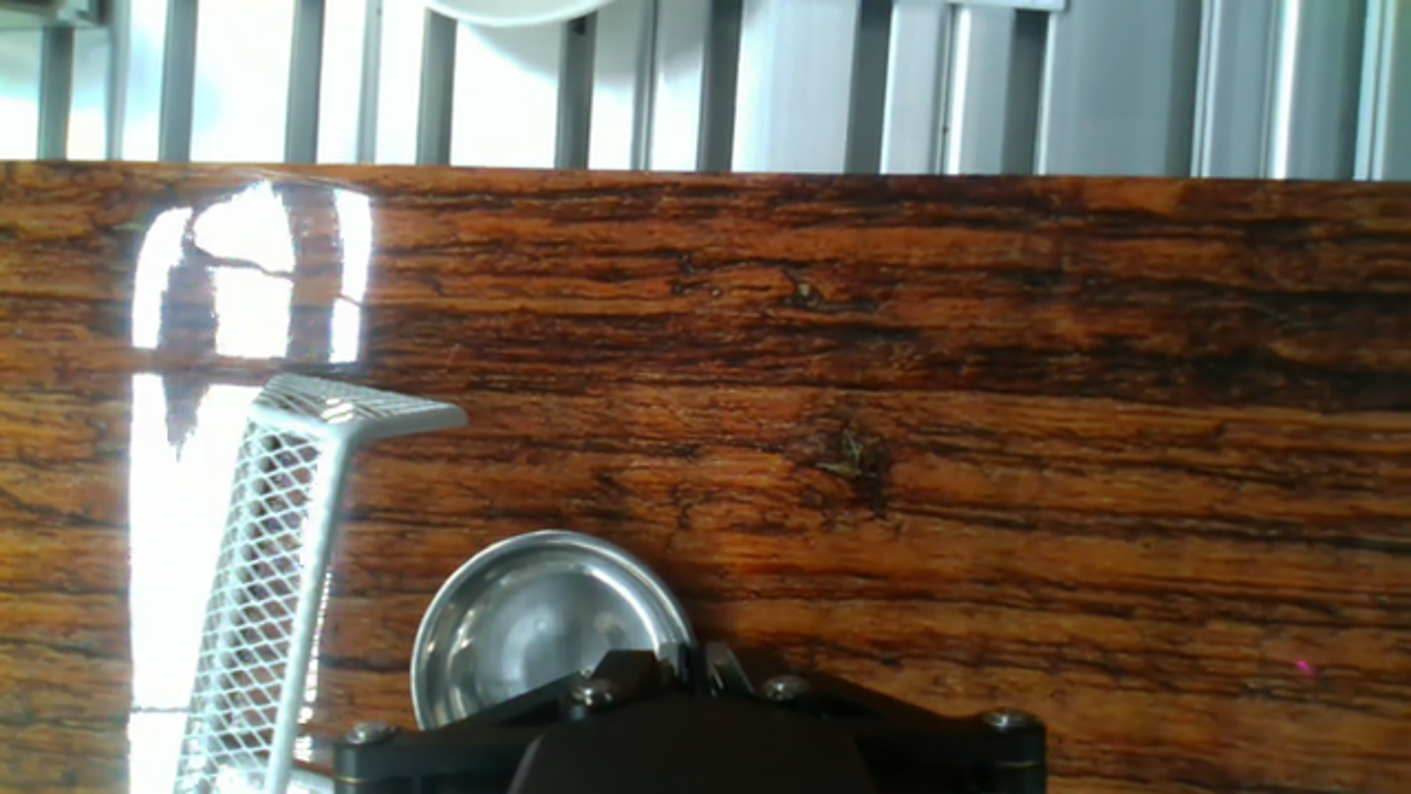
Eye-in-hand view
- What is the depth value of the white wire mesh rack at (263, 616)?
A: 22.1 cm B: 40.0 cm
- A
